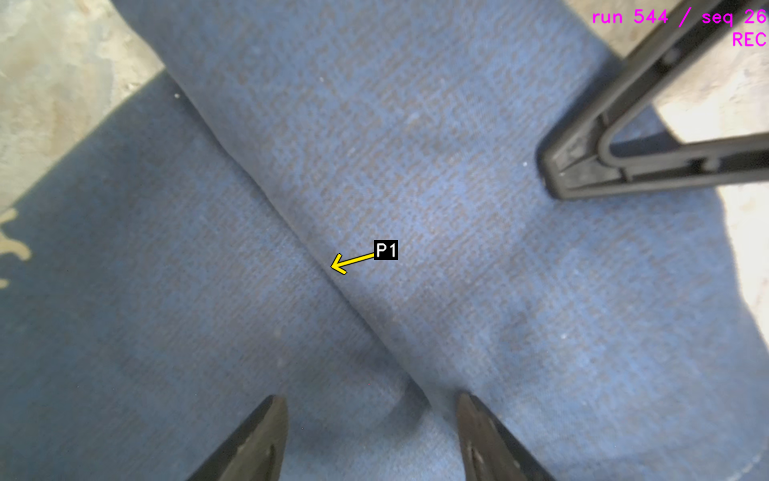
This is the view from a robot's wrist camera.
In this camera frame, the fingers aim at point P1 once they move up.
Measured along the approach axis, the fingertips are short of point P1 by 1.7 centimetres.
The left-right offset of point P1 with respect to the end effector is 1.5 centimetres left.
